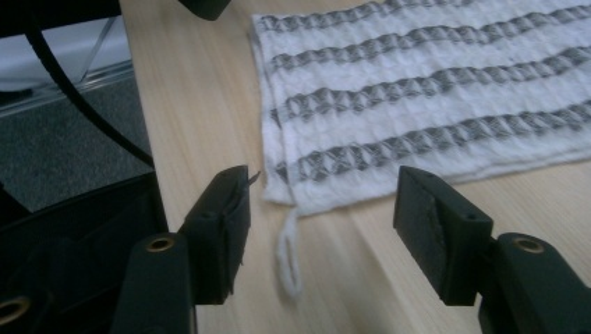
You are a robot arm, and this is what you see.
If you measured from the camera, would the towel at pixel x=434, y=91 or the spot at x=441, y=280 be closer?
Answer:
the spot at x=441, y=280
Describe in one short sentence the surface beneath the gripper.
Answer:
It is a light wood-grain tabletop.
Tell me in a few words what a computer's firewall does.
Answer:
Filters network traffic
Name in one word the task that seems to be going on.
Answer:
Folding
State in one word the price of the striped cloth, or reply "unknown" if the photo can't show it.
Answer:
Unknown
